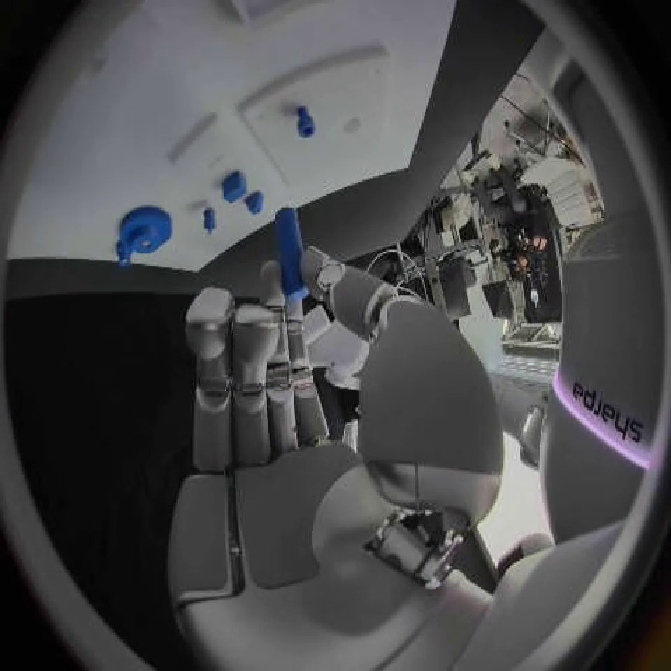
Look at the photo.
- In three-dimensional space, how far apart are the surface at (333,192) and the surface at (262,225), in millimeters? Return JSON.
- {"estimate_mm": 117}
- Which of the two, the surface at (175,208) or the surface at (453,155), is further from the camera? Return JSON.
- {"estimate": "surface at (453,155)"}
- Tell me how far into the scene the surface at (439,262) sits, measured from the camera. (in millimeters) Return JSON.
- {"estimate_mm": 1233}
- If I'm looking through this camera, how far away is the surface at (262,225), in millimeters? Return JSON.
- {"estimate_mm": 265}
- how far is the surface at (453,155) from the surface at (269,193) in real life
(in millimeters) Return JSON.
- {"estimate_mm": 272}
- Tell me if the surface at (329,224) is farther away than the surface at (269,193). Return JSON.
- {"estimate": true}
